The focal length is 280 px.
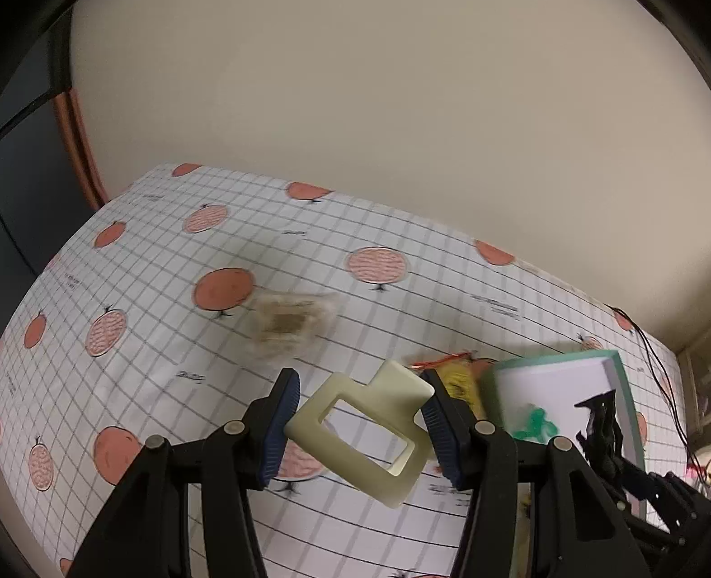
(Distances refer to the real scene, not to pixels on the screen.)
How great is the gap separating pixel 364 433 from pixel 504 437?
0.522 ft

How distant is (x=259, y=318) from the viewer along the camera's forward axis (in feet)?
0.757

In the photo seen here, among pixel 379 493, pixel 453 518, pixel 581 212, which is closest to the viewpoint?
pixel 379 493

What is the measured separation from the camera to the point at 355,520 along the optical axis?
0.155 meters

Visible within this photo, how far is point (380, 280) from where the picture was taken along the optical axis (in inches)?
12.03

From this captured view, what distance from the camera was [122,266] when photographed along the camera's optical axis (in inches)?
11.27

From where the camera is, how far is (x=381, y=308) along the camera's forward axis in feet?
0.928

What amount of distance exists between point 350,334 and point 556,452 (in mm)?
215

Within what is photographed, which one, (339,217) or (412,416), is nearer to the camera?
(412,416)

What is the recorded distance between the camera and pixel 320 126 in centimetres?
37.9

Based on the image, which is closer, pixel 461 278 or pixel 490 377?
pixel 490 377

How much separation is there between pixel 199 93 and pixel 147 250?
368 mm

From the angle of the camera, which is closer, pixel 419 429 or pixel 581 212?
pixel 419 429

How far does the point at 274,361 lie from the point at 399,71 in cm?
38.9

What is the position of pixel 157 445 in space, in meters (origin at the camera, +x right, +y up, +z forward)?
(-0.061, -0.046, 0.058)

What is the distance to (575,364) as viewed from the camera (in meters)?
0.244

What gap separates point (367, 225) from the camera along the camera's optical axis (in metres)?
0.363

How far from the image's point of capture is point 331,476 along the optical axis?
0.178 m

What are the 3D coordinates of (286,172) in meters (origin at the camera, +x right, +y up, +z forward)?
(-0.119, 0.205, 0.445)

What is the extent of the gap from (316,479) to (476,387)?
152 millimetres

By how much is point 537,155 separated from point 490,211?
11.7 centimetres

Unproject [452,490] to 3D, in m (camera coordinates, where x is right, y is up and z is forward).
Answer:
(0.080, -0.163, 0.173)

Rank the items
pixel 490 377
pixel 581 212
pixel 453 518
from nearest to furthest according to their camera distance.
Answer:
pixel 453 518 → pixel 490 377 → pixel 581 212
